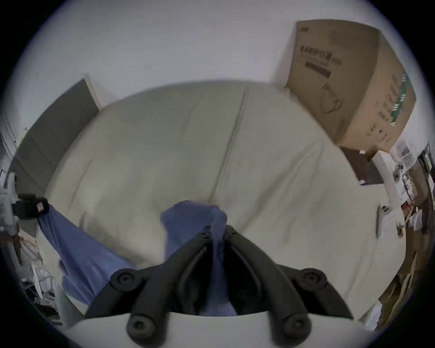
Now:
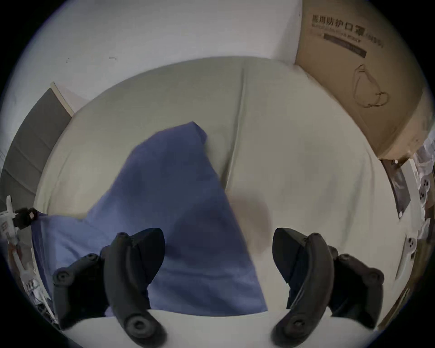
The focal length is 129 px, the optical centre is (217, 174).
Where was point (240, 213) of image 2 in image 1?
[236, 150]
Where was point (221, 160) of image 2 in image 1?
[229, 135]
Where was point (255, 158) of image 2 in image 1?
[244, 135]
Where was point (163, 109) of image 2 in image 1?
[198, 114]
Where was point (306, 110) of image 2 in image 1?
[277, 118]
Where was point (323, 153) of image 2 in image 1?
[280, 136]
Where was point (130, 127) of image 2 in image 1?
[178, 120]
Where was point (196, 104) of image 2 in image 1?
[217, 113]
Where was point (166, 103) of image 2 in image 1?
[199, 111]
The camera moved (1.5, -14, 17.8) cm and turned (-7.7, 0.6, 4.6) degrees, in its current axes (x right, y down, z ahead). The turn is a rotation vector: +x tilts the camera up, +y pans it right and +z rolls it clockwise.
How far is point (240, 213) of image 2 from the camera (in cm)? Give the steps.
Same point in image 1: (236, 150)
Lens distortion: small
With the camera's turn undone = (236, 150) rotated by (7.7, -0.6, -4.6) degrees = (233, 130)
Shift in y = 130 - 213 = -83 px
Pixels from centre = 130 - 174 = -44 px
Depth = (focal length * move down - pixels from centre * move ahead) / shift = (129 * (-14) - (-44) * 17.8) / (-83) = (-1806 - (-783.2)) / (-83) = -1022.8 / (-83) = 12.3 cm
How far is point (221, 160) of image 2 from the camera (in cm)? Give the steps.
Same point in image 1: (229, 135)
Lens distortion: small
With the camera's turn undone = (229, 135) rotated by (7.7, -0.6, -4.6) degrees = (224, 114)
Shift in y = 114 - 160 = -46 px
Pixels from centre = 114 - 174 = -60 px
Depth = (focal length * move down - pixels from centre * move ahead) / shift = (129 * (-14) - (-60) * 17.8) / (-46) = (-1806 - (-1068)) / (-46) = -738 / (-46) = 16.0 cm
